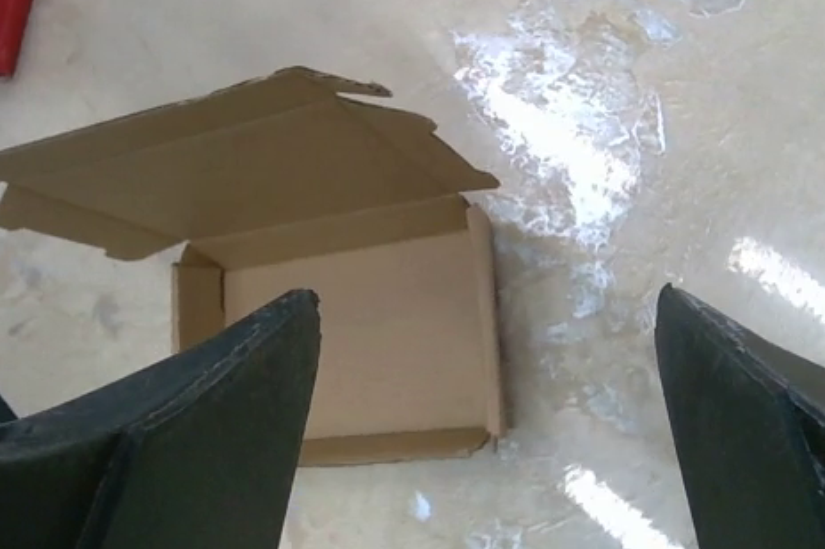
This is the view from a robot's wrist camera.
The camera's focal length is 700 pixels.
The range from the camera to the thin brown cardboard paper box near column 292, row 185 is 23.1 cm.
Relative to the gripper, the thin brown cardboard paper box near column 292, row 185 is on the left.
